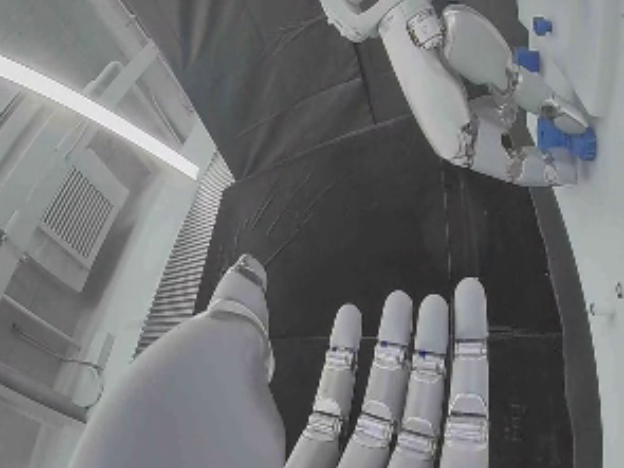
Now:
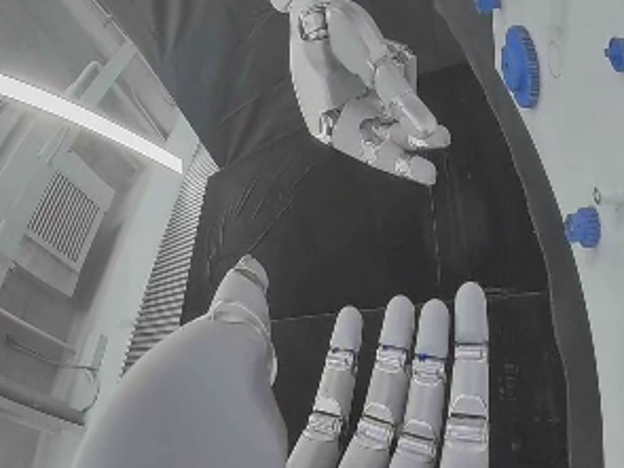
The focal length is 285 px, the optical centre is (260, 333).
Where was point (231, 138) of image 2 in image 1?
[250, 151]
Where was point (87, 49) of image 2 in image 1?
[110, 48]
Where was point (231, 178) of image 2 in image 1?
[248, 191]
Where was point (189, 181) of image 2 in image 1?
[204, 189]
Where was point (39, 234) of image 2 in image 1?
[51, 227]
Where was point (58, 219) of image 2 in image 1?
[71, 214]
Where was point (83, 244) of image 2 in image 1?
[95, 241]
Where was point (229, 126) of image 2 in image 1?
[248, 138]
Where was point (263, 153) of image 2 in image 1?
[280, 169]
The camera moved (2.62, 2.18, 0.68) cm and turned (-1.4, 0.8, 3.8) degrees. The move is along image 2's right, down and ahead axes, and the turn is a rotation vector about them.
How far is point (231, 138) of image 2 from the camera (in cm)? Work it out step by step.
Same point in image 1: (250, 151)
Lens distortion: too large to triangulate
Depth: about 144.2 cm
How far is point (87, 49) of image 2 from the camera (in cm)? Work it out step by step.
Same point in image 1: (110, 48)
Lens distortion: too large to triangulate
Depth: about 181.8 cm
